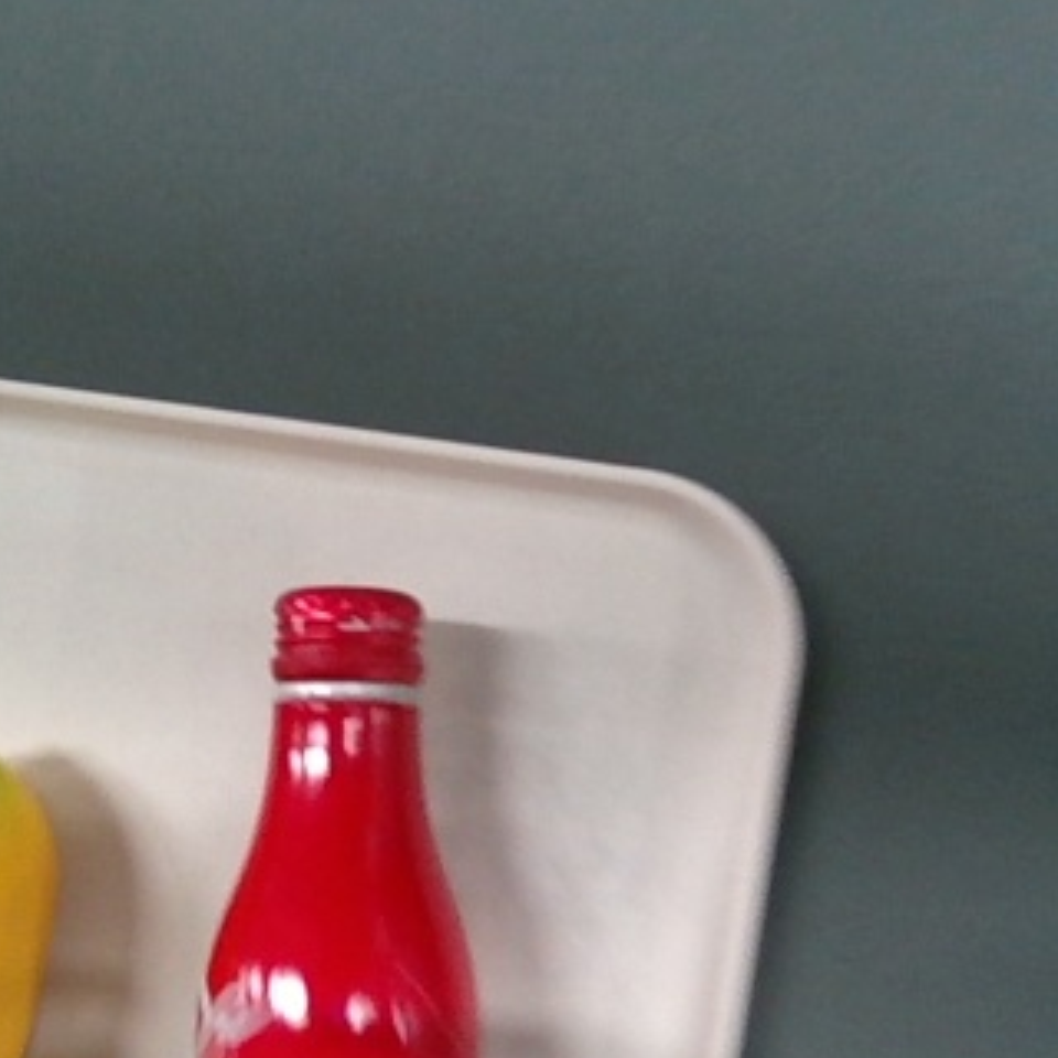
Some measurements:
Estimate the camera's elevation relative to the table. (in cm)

The camera is 27.9 cm above the table.

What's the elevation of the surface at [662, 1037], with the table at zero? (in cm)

The surface at [662, 1037] is 0.0 cm above the table.

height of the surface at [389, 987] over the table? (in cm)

Measured up from the table, the surface at [389, 987] is at 5.4 cm.

